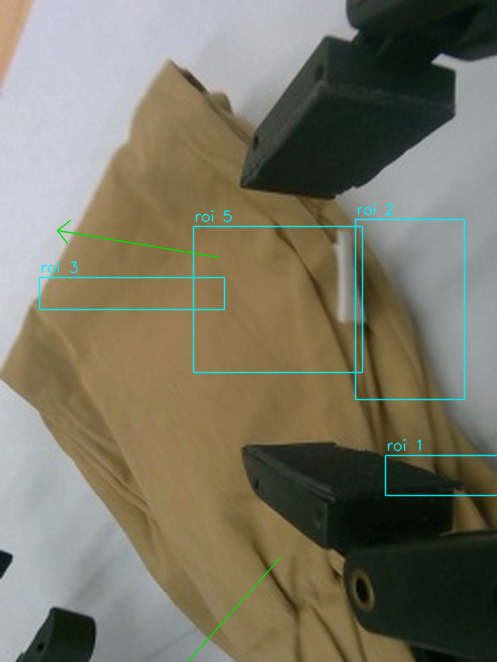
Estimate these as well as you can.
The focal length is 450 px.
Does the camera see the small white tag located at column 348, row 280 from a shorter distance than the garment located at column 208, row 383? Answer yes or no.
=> yes
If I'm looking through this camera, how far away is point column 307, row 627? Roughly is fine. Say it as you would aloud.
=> thirteen centimetres
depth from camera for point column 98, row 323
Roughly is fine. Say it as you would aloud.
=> twenty centimetres
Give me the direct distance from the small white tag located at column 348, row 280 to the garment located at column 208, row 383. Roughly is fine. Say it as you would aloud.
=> seven centimetres
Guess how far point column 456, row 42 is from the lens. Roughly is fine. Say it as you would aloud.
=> seven centimetres
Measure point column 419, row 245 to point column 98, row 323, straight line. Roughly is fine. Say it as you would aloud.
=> thirteen centimetres
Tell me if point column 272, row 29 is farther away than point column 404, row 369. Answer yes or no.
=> yes
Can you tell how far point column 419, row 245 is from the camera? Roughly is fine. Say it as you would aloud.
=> fifteen centimetres
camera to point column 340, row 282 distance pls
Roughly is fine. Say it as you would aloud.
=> fourteen centimetres
